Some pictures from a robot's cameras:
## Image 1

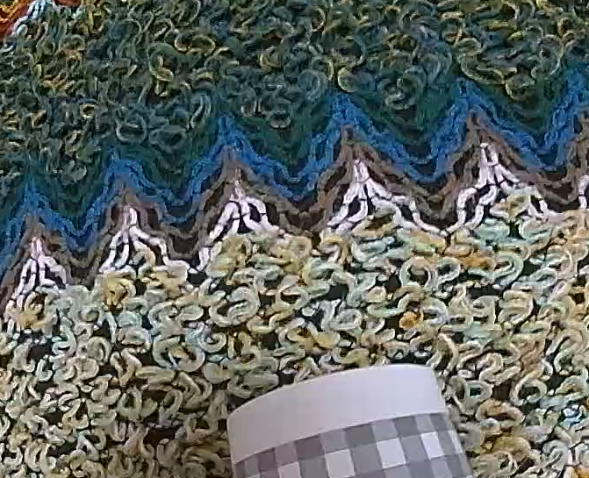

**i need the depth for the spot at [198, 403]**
roughly 0.159 meters

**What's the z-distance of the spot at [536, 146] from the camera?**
roughly 0.161 meters

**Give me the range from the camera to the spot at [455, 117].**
roughly 0.168 meters

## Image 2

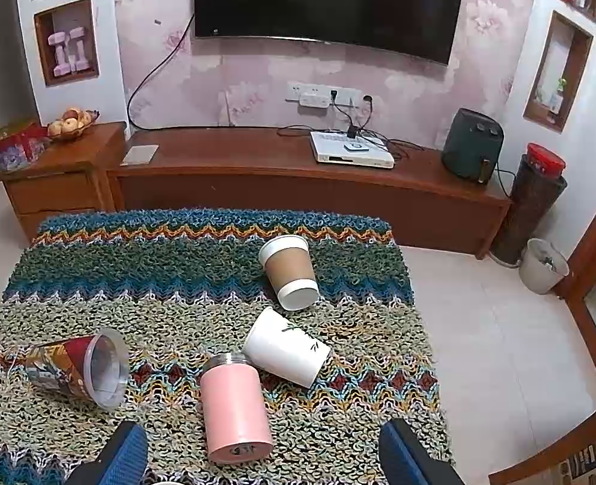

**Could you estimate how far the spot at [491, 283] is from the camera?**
roughly 1.618 meters

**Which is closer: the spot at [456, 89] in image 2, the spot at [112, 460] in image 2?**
the spot at [112, 460] in image 2

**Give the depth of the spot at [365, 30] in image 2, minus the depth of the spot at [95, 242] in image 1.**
1.193 meters

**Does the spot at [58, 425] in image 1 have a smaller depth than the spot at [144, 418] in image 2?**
yes

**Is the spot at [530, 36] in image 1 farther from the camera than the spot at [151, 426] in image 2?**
no

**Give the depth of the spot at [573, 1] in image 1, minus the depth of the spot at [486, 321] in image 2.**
-1.256 meters

